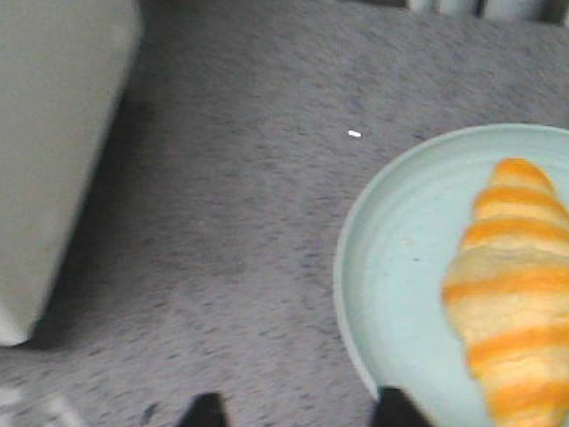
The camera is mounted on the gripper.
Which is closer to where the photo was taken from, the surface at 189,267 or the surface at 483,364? surface at 483,364
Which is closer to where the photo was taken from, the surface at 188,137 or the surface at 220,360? surface at 220,360
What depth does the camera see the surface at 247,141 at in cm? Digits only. 44.1
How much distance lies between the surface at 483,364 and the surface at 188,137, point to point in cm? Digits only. 22.4
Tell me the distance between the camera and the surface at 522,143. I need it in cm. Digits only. 41.1
